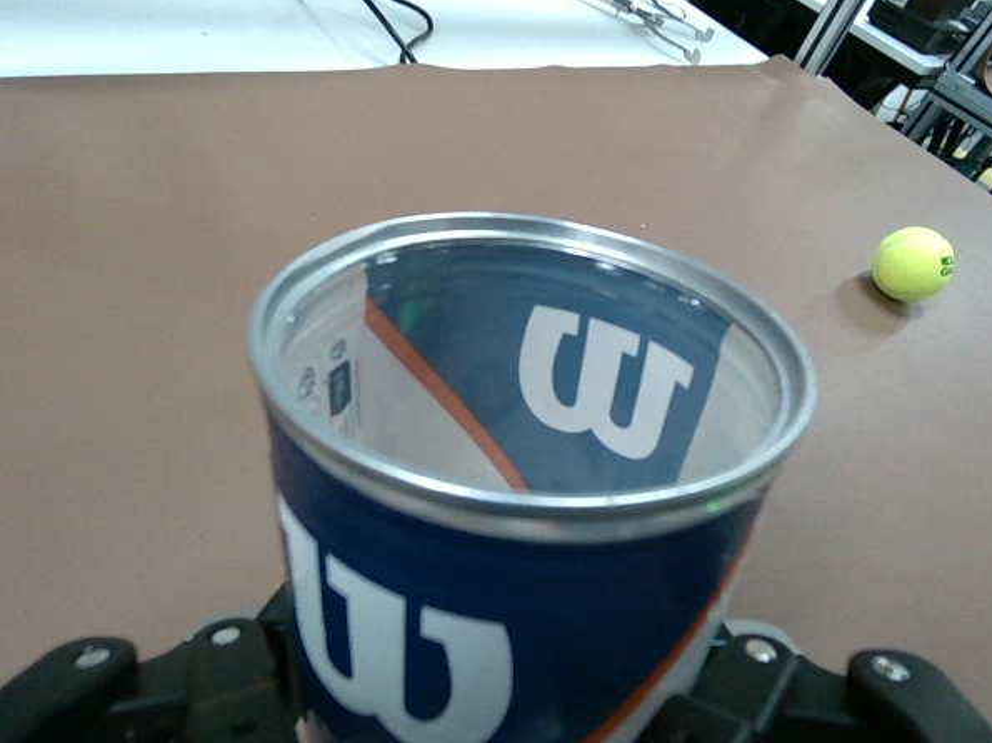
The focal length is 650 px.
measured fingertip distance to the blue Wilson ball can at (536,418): 4.9 centimeters
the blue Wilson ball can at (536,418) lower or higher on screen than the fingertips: higher
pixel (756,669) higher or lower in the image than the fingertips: lower
